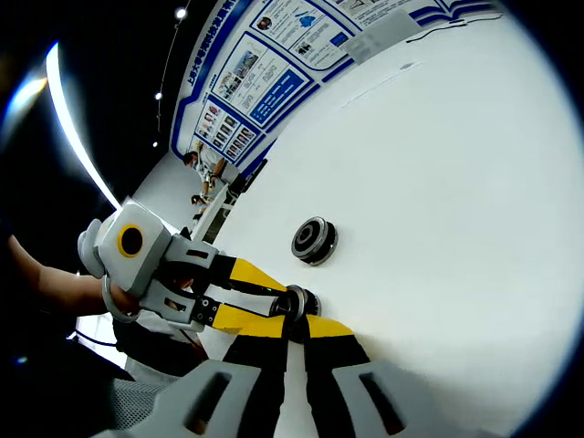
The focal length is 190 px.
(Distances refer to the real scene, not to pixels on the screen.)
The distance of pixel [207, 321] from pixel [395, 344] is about 5.2 inches.
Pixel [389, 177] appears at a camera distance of 6.3 inches.
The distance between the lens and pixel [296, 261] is 7.8 inches.
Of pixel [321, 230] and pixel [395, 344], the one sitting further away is pixel [321, 230].
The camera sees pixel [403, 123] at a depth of 7.1 inches.
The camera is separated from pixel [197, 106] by 98.2 inches.
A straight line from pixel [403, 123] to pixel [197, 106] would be 136.9 inches long.
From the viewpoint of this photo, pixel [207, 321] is 5.0 inches away.
